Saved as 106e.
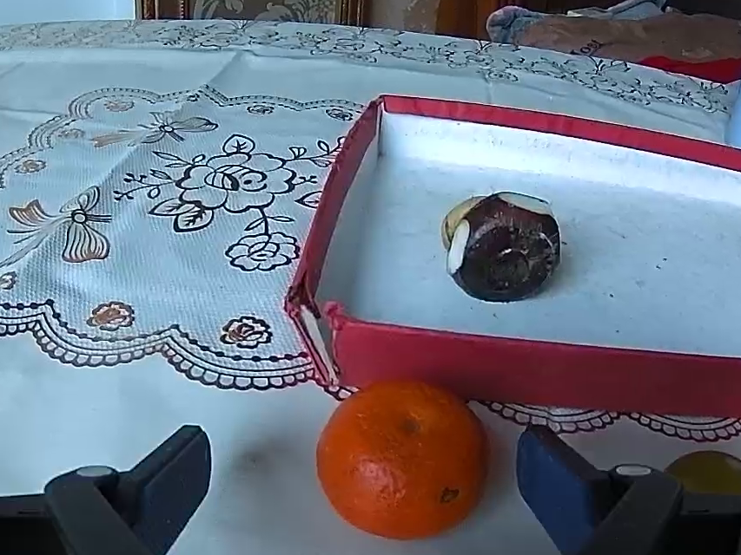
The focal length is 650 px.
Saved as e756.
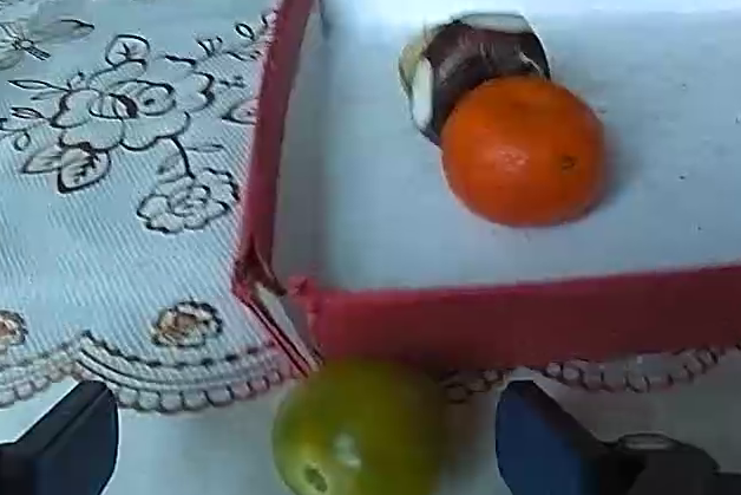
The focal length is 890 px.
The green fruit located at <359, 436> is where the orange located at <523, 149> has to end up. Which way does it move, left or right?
Left

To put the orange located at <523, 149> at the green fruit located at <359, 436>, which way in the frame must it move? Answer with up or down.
Down

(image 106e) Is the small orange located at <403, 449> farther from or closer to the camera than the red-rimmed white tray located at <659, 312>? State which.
Closer

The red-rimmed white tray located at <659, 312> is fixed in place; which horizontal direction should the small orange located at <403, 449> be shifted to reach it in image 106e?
Right

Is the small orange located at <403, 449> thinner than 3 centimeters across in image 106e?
Nope

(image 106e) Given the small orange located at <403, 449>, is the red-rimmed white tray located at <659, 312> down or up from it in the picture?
Up

